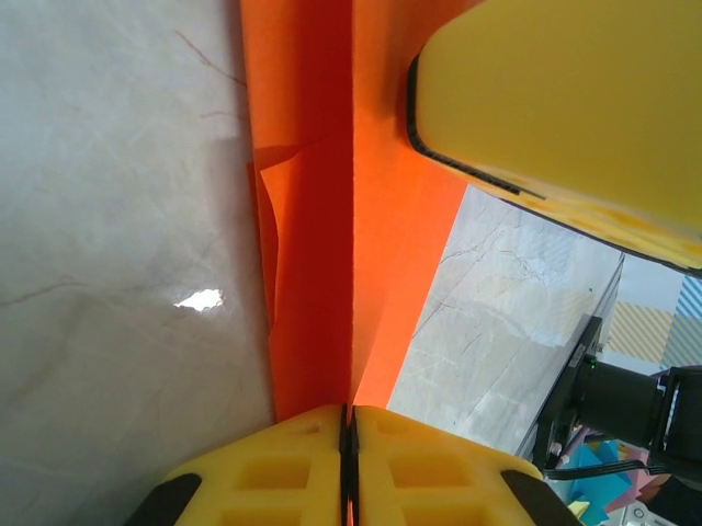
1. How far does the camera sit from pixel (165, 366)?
Approximately 2.4 inches.
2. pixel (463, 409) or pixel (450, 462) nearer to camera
Pixel (450, 462), by the look of it.
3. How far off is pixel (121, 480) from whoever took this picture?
It's about 2.4 inches away.
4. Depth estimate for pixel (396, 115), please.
Pixel (396, 115) sits about 3.1 inches away.
